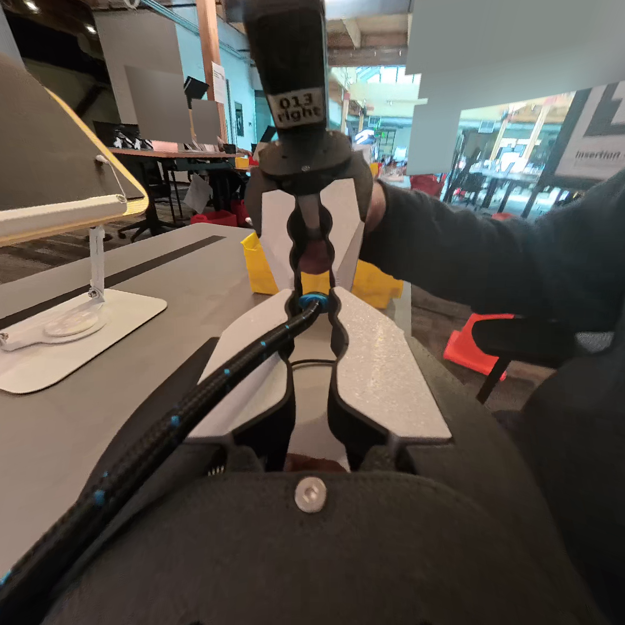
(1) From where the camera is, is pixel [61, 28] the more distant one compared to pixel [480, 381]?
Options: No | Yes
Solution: Yes
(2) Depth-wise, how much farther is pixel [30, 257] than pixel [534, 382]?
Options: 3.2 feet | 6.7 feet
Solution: 3.2 feet
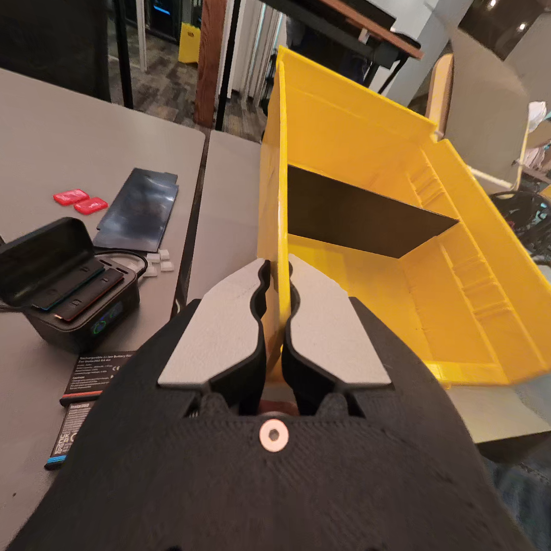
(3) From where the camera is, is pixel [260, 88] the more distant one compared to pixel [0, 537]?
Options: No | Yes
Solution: Yes
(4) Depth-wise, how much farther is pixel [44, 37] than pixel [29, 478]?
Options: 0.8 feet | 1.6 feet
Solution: 1.6 feet
